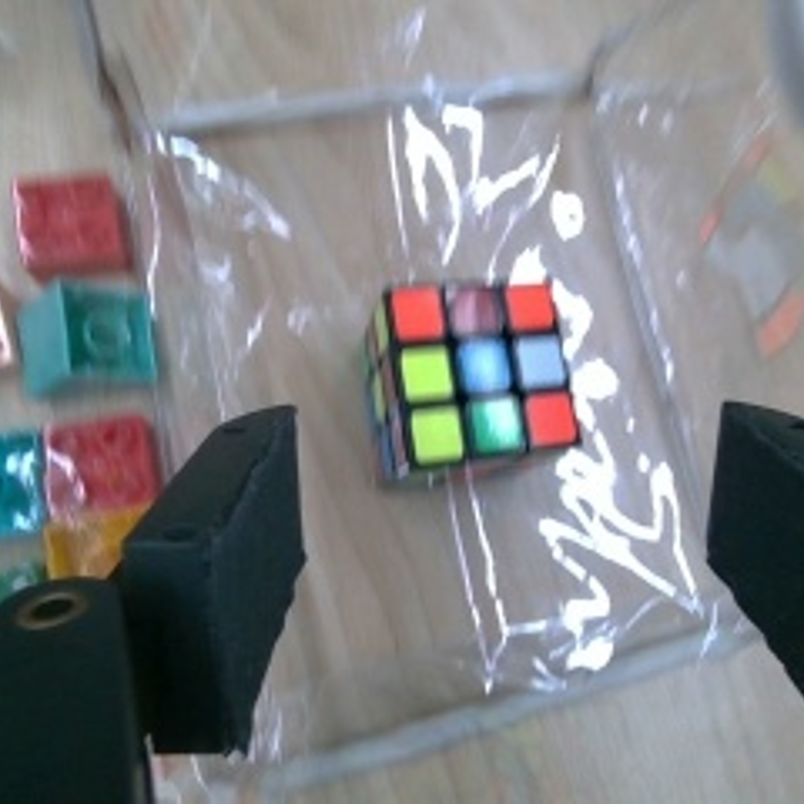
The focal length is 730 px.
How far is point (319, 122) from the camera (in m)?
0.294
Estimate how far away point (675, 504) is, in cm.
28.7
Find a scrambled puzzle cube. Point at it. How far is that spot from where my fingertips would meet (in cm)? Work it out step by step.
Where the fingertips would meet: at (502, 444), depth ~ 11.2 cm
Scrambled puzzle cube: at (467, 370), depth ~ 22.1 cm
Ahead = object depth - fingertip depth = 22.1 - 11.2 = 10.9 cm
Right of the fingertips ~ -0.2 cm
Down from the fingertips ~ -1.6 cm
Straight-line distance = sqrt(ahead**2 + right**2 + down**2) = sqrt(10.9**2 + (-0.2)**2 + (-1.6)**2) = 11.0 cm
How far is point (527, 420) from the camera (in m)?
0.221
